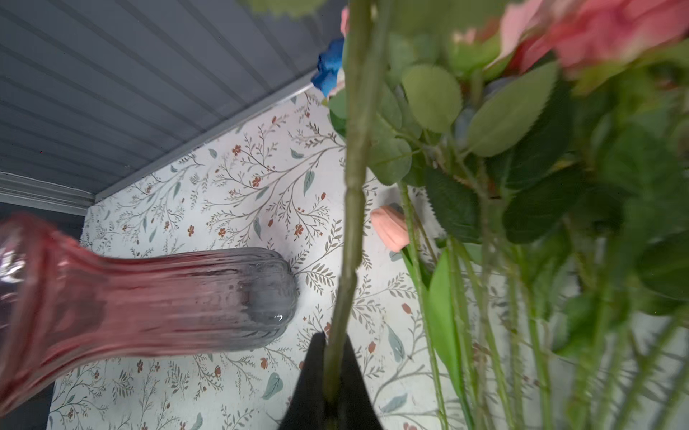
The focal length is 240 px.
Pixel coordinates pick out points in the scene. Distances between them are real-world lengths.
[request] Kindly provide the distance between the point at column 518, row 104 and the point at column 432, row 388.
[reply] 21.5 cm
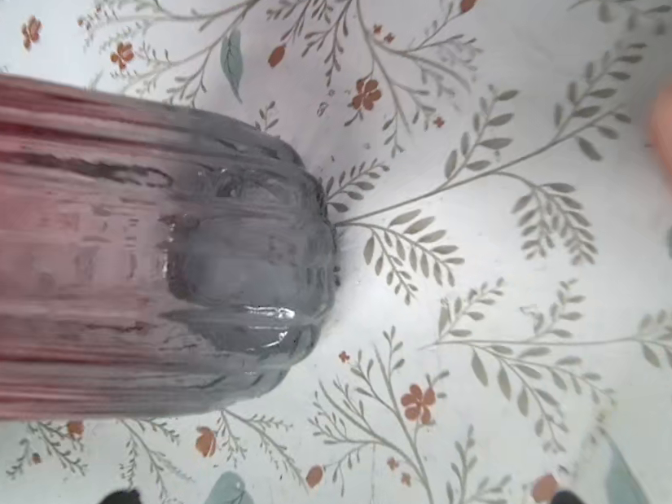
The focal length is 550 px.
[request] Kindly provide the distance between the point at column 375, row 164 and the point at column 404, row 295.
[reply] 5.0 cm
